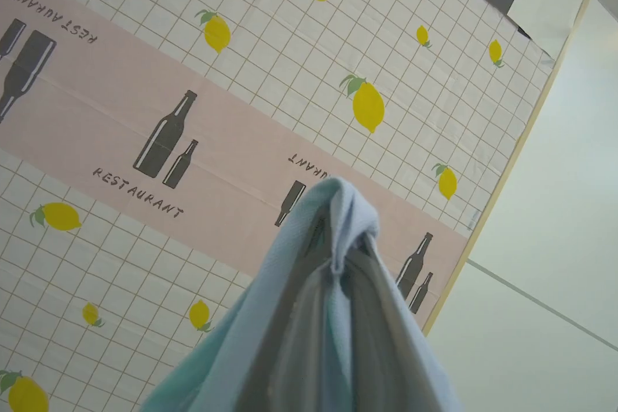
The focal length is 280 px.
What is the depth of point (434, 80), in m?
0.64
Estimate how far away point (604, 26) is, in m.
0.77
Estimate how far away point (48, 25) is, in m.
0.50
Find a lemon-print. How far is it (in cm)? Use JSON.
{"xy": [369, 109], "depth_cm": 62.2}
